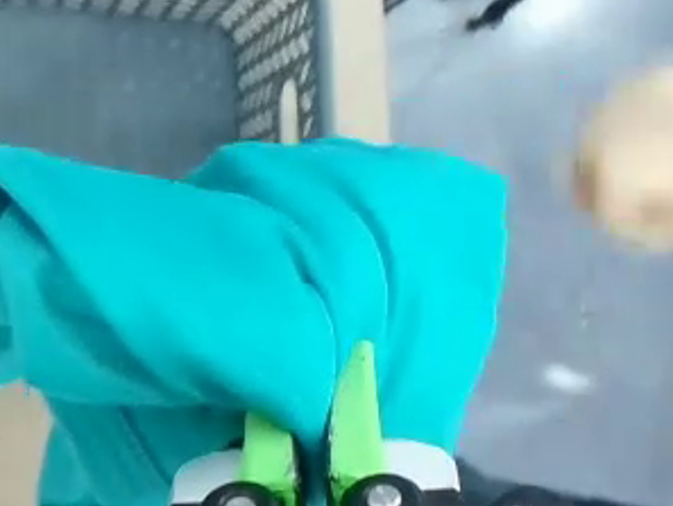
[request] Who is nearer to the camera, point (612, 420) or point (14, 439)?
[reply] point (14, 439)
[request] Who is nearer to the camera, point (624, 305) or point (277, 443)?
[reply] point (277, 443)
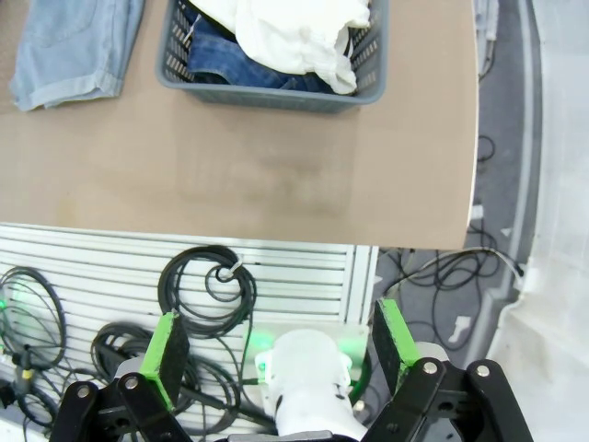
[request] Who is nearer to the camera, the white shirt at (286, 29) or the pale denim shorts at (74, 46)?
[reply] white shirt
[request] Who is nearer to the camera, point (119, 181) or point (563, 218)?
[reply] point (119, 181)
